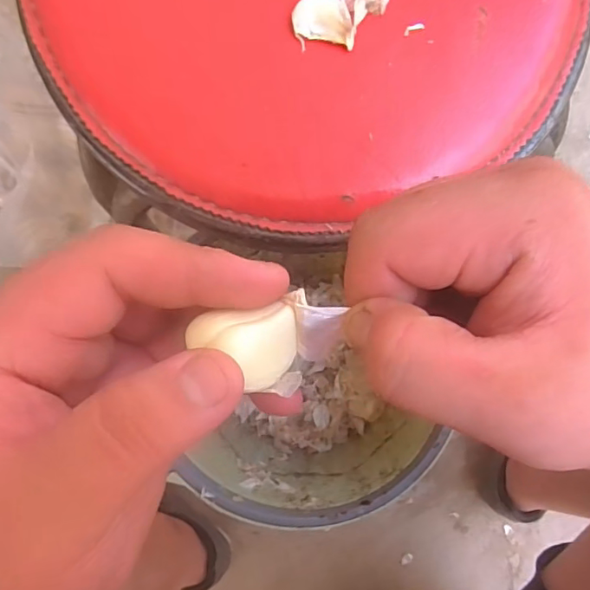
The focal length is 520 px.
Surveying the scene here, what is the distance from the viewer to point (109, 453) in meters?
0.12

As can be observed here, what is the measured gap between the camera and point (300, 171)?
0.27 meters

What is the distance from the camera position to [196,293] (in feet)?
0.47

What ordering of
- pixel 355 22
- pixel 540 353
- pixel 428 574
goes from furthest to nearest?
pixel 428 574
pixel 355 22
pixel 540 353

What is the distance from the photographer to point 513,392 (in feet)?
0.38

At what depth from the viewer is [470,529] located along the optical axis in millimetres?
653

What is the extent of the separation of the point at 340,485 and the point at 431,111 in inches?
13.18

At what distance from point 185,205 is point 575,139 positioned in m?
0.64

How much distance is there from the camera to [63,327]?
0.444 ft

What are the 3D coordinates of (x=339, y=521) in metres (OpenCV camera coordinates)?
(0.036, 0.182, 0.397)

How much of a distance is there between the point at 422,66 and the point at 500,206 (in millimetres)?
170

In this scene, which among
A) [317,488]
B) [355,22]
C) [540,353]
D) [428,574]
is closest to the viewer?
[540,353]

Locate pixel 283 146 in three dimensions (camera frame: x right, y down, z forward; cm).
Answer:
(-0.4, -7.0, 26.7)

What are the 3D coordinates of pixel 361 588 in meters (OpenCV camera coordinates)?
(0.088, 0.393, 0.644)

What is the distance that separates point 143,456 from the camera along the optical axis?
4.55 inches

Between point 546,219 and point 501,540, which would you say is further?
point 501,540

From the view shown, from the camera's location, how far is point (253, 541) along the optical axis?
666 mm

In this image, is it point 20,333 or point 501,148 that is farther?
point 501,148

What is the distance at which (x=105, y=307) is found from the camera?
5.50 inches

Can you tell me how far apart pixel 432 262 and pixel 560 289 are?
0.103 feet

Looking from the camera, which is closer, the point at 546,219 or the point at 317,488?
the point at 546,219

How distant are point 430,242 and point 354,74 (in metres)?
0.17

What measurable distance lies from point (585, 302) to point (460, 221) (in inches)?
1.41
